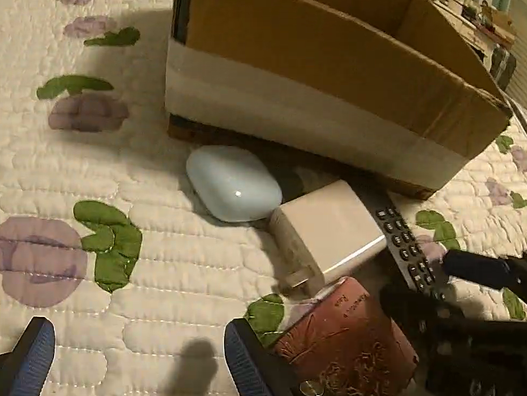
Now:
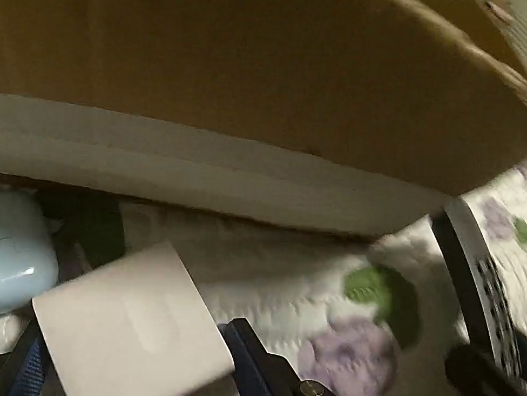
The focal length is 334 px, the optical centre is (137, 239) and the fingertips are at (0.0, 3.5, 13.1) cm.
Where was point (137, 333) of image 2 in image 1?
[340, 223]
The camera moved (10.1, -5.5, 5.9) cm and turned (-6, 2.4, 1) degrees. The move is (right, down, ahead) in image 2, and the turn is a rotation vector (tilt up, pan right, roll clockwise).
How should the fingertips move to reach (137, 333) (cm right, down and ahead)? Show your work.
In image 1: (340, 223)
Lens distortion: too large to triangulate
Depth: about 9.6 cm
Right of the camera = (x - centre x) * depth / focal length = (137 - 137) * 9.6 / 334 = 0.0 cm
Down from the camera = (y - centre y) * depth / focal length = (333 - 239) * 9.6 / 334 = 2.7 cm
Offset = (right, down, depth) - fingertips = (0.0, 2.7, 9.6) - (0.0, 3.5, 13.1) = (0.0, -0.8, -3.5) cm
Would closing now pinch that exact spot? maybe
